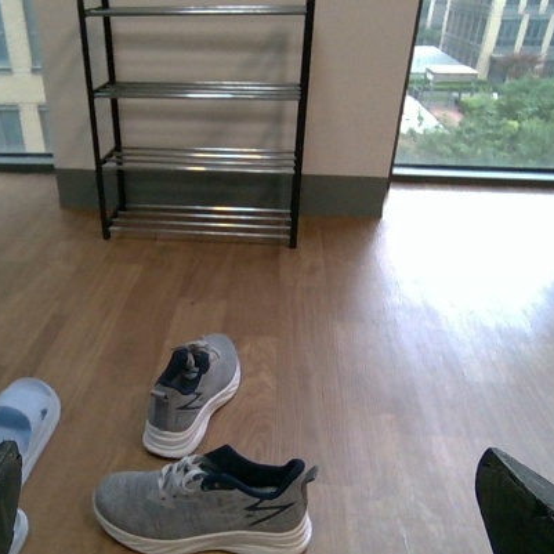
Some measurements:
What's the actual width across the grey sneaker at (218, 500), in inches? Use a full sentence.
Width-wise, the grey sneaker at (218, 500) comes in at 4.3 in.
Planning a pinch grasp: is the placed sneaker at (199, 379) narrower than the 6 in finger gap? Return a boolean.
true
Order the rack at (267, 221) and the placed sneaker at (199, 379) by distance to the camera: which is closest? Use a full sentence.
For the rack at (267, 221) versus the placed sneaker at (199, 379), closer to the camera is the placed sneaker.
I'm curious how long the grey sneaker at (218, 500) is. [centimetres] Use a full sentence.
At full length, the grey sneaker at (218, 500) measures close to 25.5 cm.
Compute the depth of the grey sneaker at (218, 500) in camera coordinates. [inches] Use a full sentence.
Looking through the camera, the grey sneaker at (218, 500) is about 24.6 in away.
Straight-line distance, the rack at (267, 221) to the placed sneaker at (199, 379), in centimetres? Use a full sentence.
The vector from the rack at (267, 221) to the placed sneaker at (199, 379) has a length of 84.8 cm.
